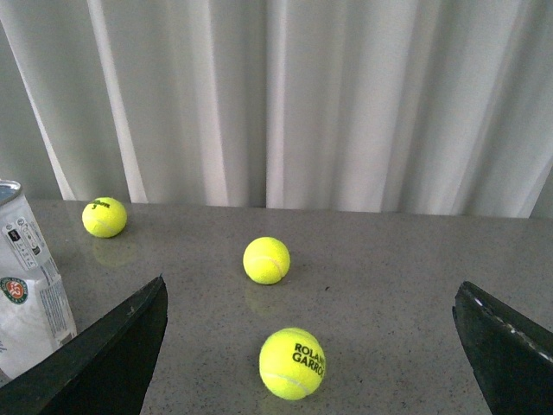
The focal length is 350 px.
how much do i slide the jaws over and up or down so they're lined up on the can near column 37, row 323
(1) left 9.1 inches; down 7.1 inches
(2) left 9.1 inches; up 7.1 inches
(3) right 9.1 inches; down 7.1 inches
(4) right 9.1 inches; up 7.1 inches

1

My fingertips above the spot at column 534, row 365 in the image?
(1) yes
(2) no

1

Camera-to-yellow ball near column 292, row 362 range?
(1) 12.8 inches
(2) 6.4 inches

1

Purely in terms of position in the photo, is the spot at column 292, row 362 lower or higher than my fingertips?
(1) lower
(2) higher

1

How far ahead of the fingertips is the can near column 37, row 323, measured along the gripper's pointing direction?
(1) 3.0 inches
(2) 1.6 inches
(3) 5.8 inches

3

